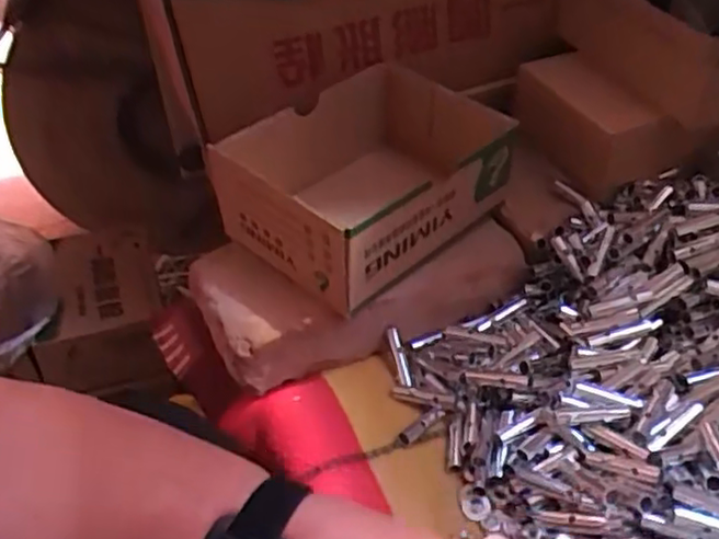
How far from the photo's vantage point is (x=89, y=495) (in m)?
0.313

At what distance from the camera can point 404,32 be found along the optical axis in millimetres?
587

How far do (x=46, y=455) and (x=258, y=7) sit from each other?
1.154ft

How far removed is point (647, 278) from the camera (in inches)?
18.76

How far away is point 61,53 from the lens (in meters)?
0.990

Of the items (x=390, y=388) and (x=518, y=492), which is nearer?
(x=518, y=492)

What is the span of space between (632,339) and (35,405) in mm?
356

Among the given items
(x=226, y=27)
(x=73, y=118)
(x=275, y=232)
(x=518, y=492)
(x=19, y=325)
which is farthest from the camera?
(x=73, y=118)

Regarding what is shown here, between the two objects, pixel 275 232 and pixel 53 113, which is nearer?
pixel 275 232

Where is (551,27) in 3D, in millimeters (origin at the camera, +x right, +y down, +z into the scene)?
(165, -208, 610)

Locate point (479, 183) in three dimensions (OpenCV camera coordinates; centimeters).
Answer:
(8.7, -6.2, 51.6)

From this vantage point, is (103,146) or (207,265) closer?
(207,265)

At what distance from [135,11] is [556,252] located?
0.618 metres

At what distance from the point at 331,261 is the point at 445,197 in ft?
0.314

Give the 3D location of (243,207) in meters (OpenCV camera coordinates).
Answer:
(-0.079, -0.043, 0.499)

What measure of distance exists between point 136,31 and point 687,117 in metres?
0.668

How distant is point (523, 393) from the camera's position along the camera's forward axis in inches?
17.80

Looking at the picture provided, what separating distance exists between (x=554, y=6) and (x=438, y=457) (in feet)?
1.261

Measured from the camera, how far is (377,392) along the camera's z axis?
0.491m

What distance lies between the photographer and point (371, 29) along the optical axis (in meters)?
0.572

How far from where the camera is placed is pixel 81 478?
31.7 cm

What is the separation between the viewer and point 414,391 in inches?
18.96

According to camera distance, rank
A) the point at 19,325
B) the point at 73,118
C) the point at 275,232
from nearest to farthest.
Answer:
the point at 275,232 → the point at 19,325 → the point at 73,118
